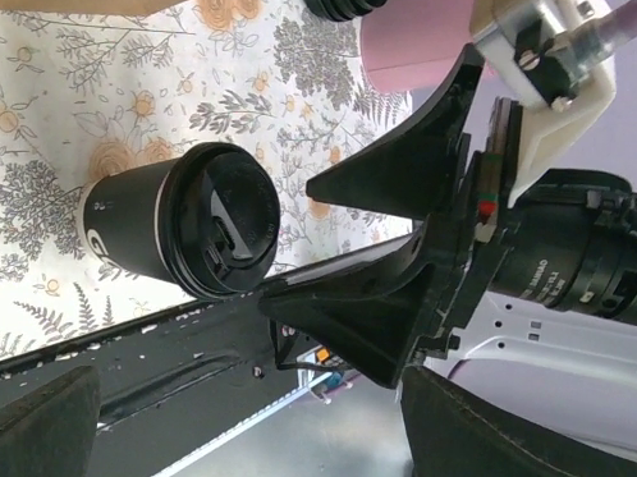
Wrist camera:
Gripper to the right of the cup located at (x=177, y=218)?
Yes.
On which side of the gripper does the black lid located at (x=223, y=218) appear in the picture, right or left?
Left.
